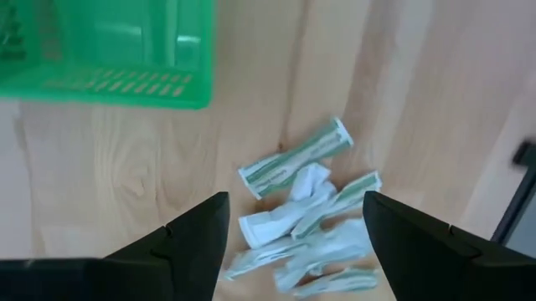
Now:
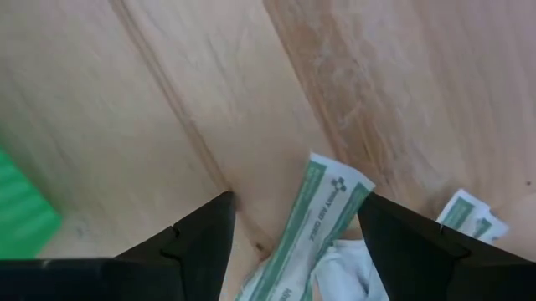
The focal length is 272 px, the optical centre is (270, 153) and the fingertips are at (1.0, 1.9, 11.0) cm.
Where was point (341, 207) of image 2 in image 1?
[330, 147]
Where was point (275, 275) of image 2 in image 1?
[282, 162]
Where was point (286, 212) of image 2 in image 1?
[303, 137]
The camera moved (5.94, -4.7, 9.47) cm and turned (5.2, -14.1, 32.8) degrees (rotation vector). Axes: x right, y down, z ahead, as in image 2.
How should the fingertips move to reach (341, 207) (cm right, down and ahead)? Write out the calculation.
Same point in image 1: (330, 147)
Lens distortion: small
Corrected for the turn = (330, 147) rotated by (-5.2, 14.1, -32.8) degrees = (394, 117)
Disparity in y = 117 − 207 = -90 px
Pixels from centre = 117 − 153 = -36 px
Depth = (focal length × move down − pixels from centre × move ahead) / disparity = (272 × (-4.7) − (-36) × 9.47) / (-90) = (-1278.4 − (-340.92)) / (-90) = -937.48 / (-90) = 10.4 cm
Right of the camera = (x − centre x) × depth / focal length = (341 − 270) × 10.4 / 272 = 2.7 cm
Down from the camera = (y − centre y) × depth / focal length = (207 − 153) × 10.4 / 272 = 2.1 cm
Offset = (right, down, depth) − fingertips = (2.7, 2.1, 10.4) − (1.0, 1.9, 11.0) = (1.7, 0.2, -0.6) cm
Between the fingers? yes
